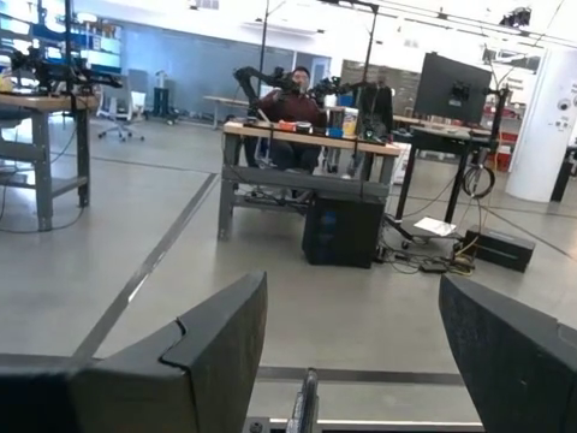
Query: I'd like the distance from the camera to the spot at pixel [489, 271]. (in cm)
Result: 237.3 centimeters.
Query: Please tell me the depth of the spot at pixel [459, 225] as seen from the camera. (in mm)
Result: 3035 millimeters.
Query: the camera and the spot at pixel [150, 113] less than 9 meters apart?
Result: Yes.
